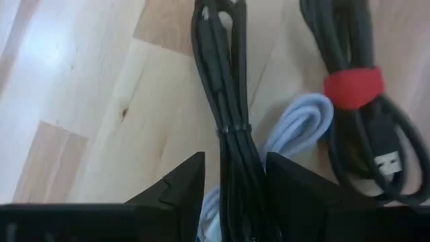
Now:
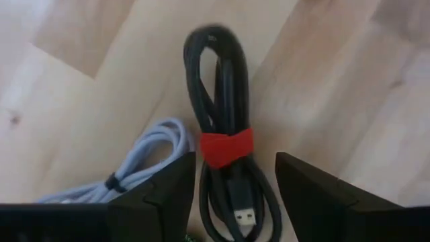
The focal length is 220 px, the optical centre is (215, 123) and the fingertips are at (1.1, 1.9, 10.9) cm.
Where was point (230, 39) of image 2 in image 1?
out of view
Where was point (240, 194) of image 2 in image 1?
[383, 136]
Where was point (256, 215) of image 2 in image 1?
[401, 159]
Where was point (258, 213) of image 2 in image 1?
[404, 157]
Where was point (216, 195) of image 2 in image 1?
[359, 135]
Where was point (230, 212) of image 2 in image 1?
[373, 159]
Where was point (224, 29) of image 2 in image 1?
out of view
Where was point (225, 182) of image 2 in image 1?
[365, 125]
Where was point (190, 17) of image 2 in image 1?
out of view
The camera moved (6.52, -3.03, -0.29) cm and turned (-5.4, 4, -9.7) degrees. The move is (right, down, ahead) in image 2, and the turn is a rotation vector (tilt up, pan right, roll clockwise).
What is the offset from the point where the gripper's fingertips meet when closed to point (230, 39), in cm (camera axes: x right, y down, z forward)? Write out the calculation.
Match in image 1: out of view, so can't triangulate
Depth ~ 11.5 cm
Right of the camera = (x - centre x) * depth / focal length = (230 - 215) * 11.5 / 220 = 0.8 cm
Down from the camera = (y - centre y) * depth / focal length = (39 - 123) * 11.5 / 220 = -4.4 cm
From the fingertips = (right, down, depth) - fingertips = (0.8, -4.4, 11.5) - (1.1, 1.9, 10.9) = (-0.3, -6.3, 0.6) cm
If I closed now, would that point be between the fingertips? no
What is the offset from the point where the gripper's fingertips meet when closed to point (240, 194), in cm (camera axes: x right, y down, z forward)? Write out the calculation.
Match in image 1: (383, 136)
Lens distortion: small
Without the rotation = (383, 136) rotated by (5.4, -4, 9.7) degrees = (356, 141)
Disparity in x = 356 - 240 = 116 px
Pixels from centre = 356 - 215 = 141 px
Depth = (focal length * move right - pixels from centre * move ahead) / disparity = (220 * 6.52 - 141 * (-0.29)) / 116 = (1434.4 - (-40.89)) / 116 = 1475.29 / 116 = 12.7 cm
Right of the camera = (x - centre x) * depth / focal length = (240 - 215) * 12.7 / 220 = 1.4 cm
Down from the camera = (y - centre y) * depth / focal length = (194 - 123) * 12.7 / 220 = 4.1 cm
From the fingertips = (right, down, depth) - fingertips = (1.4, 4.1, 12.7) - (1.1, 1.9, 10.9) = (0.3, 2.2, 1.8) cm
If I closed now, would that point be between the fingertips? no
